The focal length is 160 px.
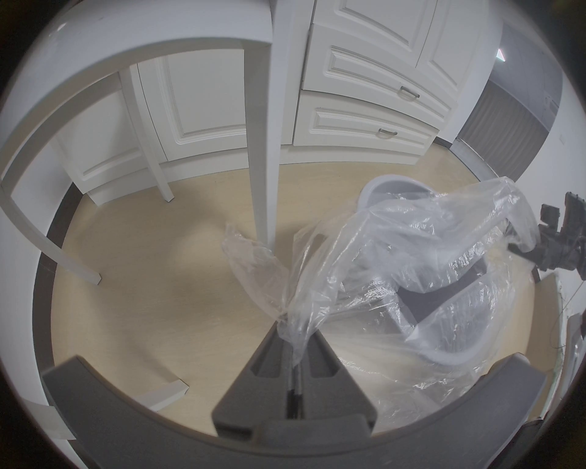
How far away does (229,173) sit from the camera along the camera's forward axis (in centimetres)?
49.7

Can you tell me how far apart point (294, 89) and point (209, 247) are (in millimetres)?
464

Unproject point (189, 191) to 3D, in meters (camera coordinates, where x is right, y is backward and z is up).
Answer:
(-0.327, -0.436, 0.137)

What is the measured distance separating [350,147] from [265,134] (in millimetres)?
571

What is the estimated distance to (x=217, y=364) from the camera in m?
0.224

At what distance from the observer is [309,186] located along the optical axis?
50.6cm

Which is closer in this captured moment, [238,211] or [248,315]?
[248,315]

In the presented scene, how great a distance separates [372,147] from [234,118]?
541 mm

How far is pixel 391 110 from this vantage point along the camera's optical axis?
0.423m

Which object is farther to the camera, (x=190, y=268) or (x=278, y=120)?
(x=190, y=268)

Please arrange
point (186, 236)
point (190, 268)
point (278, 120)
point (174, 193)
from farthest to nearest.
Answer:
point (174, 193)
point (186, 236)
point (190, 268)
point (278, 120)

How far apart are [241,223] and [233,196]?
107 mm

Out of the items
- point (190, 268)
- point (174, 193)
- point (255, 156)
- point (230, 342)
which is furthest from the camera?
point (174, 193)

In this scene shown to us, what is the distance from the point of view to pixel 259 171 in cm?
15.5

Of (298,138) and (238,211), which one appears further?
(298,138)

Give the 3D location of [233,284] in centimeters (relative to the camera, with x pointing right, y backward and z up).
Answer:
(-12.7, -31.4, -10.5)

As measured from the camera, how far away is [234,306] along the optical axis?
0.291 m

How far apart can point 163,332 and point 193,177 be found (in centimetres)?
46.9

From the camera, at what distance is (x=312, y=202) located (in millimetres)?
468

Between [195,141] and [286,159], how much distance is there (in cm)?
30.8

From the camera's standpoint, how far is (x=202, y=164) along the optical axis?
1.457ft

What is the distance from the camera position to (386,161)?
0.681 metres

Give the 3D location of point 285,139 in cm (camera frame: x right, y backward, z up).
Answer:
(-2.5, -46.0, 30.4)
